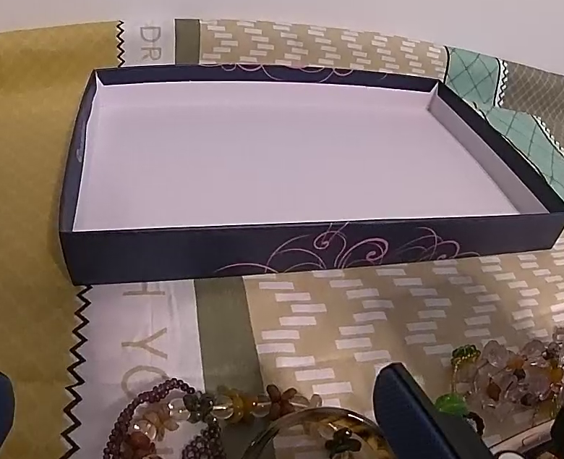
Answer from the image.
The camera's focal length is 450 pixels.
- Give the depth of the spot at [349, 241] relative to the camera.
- 8.1 inches.
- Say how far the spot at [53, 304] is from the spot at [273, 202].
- 5.1 inches.
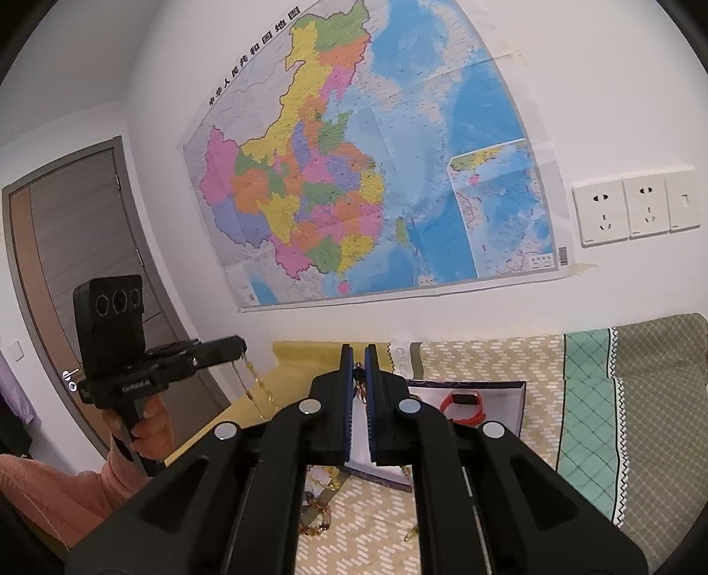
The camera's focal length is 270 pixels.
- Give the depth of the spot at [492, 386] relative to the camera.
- 13.8 inches.
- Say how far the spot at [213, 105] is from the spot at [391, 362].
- 31.9 inches.
